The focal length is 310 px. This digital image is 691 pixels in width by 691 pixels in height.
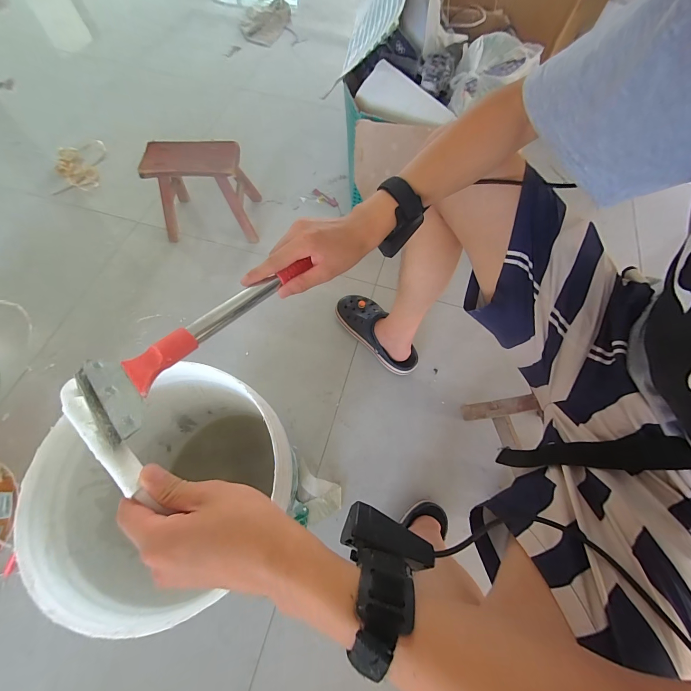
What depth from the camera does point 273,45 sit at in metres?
1.593

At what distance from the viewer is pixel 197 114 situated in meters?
1.560

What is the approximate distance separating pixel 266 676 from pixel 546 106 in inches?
38.71

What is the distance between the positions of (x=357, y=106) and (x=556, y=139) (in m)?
0.607

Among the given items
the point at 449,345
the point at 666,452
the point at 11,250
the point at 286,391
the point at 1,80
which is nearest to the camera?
the point at 666,452

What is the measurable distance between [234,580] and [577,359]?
18.21 inches

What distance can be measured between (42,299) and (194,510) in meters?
1.113

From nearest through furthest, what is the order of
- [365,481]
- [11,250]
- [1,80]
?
[365,481], [11,250], [1,80]

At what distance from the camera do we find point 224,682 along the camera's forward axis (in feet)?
1.879

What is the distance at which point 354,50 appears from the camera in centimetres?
82.8

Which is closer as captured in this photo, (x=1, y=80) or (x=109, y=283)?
(x=109, y=283)

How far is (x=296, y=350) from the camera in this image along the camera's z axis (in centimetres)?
86.4

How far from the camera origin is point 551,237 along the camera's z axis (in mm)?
413

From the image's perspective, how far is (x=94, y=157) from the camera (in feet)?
3.780

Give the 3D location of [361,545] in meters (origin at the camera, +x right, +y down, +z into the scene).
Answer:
(0.012, 0.150, 0.231)

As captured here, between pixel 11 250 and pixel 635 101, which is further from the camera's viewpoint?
pixel 11 250

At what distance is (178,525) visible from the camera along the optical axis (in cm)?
20.1

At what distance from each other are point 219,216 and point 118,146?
57.6 cm

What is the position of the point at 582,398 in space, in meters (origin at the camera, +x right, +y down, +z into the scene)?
(0.310, 0.070, 0.404)

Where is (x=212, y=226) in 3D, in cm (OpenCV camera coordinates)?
(-43.1, -38.7, 101.0)

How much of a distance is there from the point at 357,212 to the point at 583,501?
410 millimetres

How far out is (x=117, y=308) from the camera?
34.80 inches

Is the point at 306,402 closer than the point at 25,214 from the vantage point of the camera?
Yes
